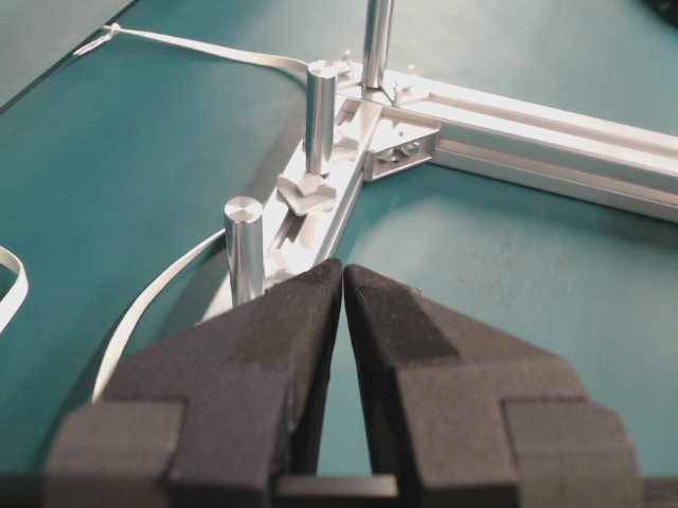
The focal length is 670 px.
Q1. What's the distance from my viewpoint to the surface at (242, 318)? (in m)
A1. around 0.104 meters

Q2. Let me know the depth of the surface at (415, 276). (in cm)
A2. around 29.1 centimeters

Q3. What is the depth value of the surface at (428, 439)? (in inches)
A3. around 2.8 inches

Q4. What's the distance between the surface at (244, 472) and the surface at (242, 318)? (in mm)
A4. around 38 millimeters

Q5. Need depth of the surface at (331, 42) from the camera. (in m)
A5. around 0.405 meters

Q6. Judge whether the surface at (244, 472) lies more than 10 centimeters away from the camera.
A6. no

